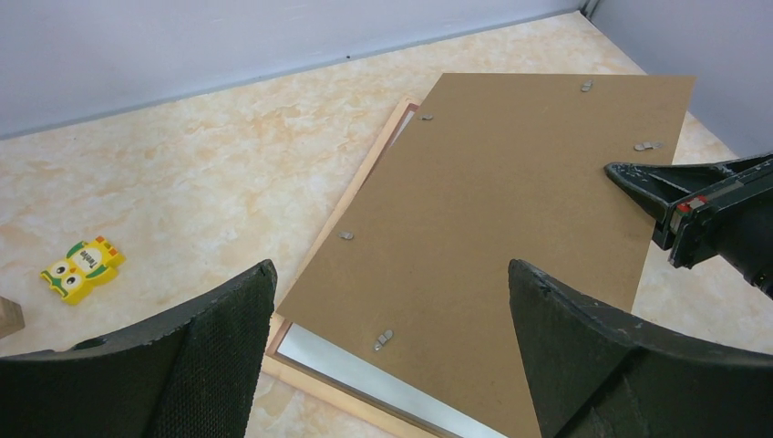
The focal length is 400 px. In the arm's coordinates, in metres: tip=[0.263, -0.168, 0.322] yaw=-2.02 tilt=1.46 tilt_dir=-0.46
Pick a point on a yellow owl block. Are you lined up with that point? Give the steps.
Yellow owl block: pixel (87, 269)
Spot straight below the gripper: (368, 401)
Error right in the image ≈ -0.314 m
Error up in the image ≈ 0.123 m
Image right, in the arm's axes = (cos(yaw), sin(yaw)) = (cos(-2.02), sin(-2.02)) = (-0.434, -0.901)
Image up, in the arm's axes = (-sin(yaw), cos(yaw)) = (0.901, -0.434)
Move = error right × image right + error up × image up = -0.314 × (-0.434, -0.901) + 0.123 × (0.901, -0.434) = (0.247, 0.230) m
New position = tip + move = (0.263, -0.168) + (0.247, 0.230) = (0.510, 0.062) m
Distance to move = √(0.247² + 0.230²) = 0.338 m
Lined up (within 0.02 m)? 0.338 ≥ 0.02, so no
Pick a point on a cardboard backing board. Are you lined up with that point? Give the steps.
Cardboard backing board: pixel (487, 192)
Spot straight below the gripper: (368, 401)
Error right in the image ≈ 0.113 m
Error up in the image ≈ 0.183 m
Image right, in the arm's axes = (cos(yaw), sin(yaw)) = (cos(-2.02), sin(-2.02)) = (-0.434, -0.901)
Image up, in the arm's axes = (-sin(yaw), cos(yaw)) = (0.901, -0.434)
Move = error right × image right + error up × image up = 0.113 × (-0.434, -0.901) + 0.183 × (0.901, -0.434) = (0.116, -0.181) m
New position = tip + move = (0.263, -0.168) + (0.116, -0.181) = (0.379, -0.349) m
Distance to move = √(0.116² + (-0.181)²) = 0.215 m
Lined up (within 0.02 m)? 0.215 ≥ 0.02, so no
